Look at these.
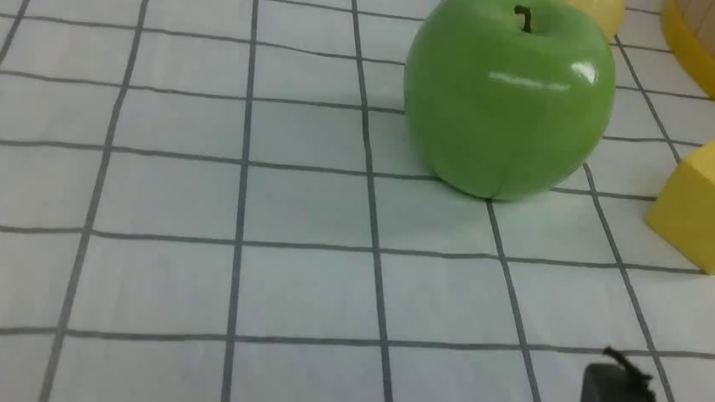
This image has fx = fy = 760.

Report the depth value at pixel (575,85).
262 mm.
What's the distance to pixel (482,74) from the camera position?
261 mm.
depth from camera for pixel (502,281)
274 mm.
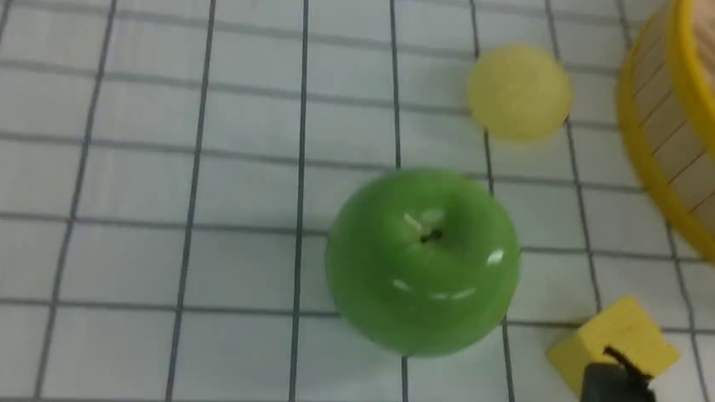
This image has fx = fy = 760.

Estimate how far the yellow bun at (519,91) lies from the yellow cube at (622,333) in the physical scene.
130 mm.
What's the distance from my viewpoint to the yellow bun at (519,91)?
378 mm.
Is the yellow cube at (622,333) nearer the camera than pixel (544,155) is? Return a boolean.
True
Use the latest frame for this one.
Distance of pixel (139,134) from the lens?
366 mm.
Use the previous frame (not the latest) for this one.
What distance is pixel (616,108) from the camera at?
364 mm.
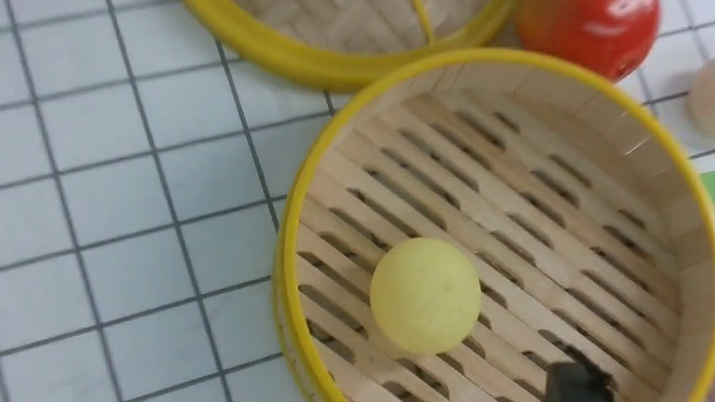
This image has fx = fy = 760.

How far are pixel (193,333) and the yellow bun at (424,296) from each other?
124 mm.
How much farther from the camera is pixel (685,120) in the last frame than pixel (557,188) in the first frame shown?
148 mm.
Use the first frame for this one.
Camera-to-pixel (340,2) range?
389 mm.
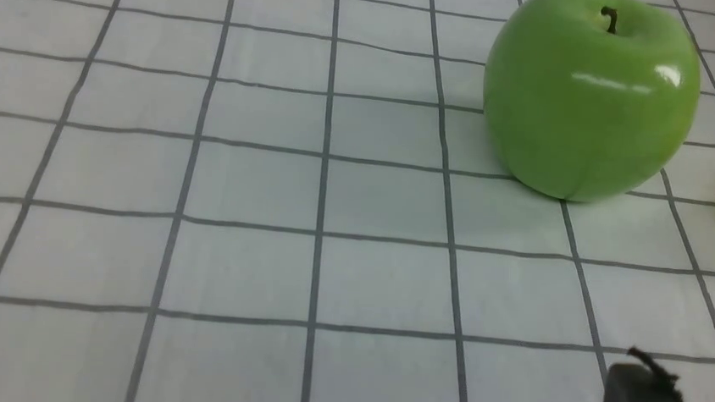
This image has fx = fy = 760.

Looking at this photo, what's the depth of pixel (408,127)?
321 mm.
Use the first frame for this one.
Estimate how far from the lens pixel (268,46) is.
353 mm.
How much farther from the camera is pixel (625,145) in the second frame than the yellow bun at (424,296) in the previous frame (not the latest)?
64 mm.
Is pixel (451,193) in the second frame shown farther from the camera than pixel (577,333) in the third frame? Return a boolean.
False
